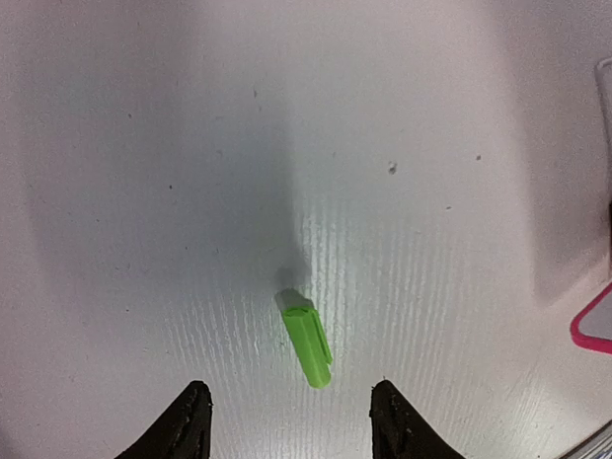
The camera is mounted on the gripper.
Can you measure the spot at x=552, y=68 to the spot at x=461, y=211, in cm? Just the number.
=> 11.0
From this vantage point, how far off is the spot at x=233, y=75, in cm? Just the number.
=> 11.8
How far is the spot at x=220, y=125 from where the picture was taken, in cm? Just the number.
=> 12.2
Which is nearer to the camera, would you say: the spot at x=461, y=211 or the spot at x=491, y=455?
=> spot at x=461, y=211
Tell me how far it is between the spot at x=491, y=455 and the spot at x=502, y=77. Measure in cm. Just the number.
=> 28.6
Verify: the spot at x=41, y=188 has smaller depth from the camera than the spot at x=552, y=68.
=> yes
